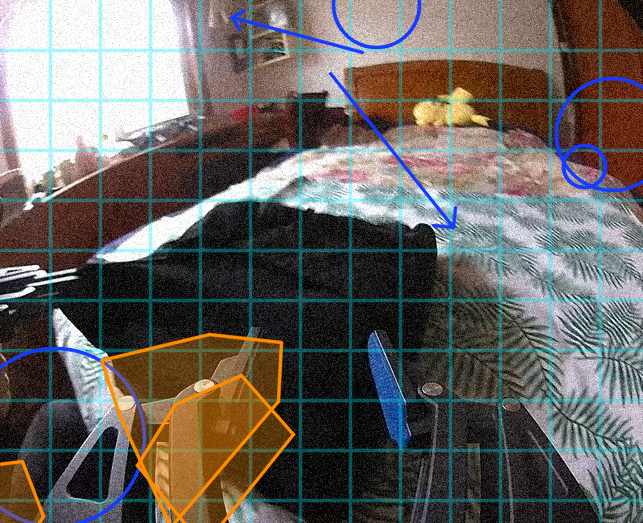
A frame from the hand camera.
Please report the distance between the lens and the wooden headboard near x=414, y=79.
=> Roughly 4.9 feet
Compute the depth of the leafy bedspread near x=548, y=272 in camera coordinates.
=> Roughly 1.0 feet
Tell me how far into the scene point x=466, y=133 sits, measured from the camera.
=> Roughly 4.1 feet
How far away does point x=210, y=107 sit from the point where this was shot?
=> Roughly 5.7 feet
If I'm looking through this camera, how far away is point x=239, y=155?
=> Roughly 5.3 feet
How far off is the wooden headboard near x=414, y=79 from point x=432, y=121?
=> Roughly 1.3 feet
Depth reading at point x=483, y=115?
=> Roughly 4.5 feet
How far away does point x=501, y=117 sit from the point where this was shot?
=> Roughly 4.3 feet
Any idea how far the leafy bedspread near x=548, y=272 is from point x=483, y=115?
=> Roughly 5.3 feet
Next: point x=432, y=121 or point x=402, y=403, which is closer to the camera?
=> Point x=402, y=403
